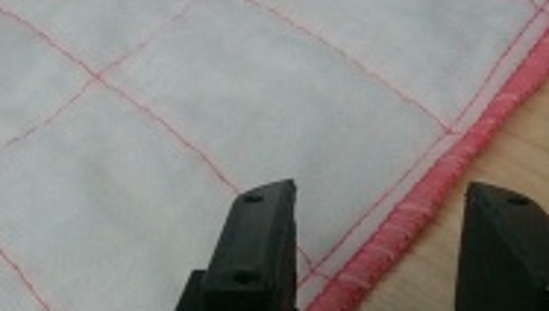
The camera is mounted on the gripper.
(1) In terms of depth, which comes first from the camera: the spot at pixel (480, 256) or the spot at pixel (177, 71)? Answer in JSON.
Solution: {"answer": "spot at pixel (480, 256)"}
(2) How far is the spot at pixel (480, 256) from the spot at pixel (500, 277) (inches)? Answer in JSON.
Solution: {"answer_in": 0.3}
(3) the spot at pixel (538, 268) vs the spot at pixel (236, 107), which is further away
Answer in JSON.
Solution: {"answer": "spot at pixel (236, 107)"}
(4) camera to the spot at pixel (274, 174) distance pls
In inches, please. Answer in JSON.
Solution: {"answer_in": 5.8}
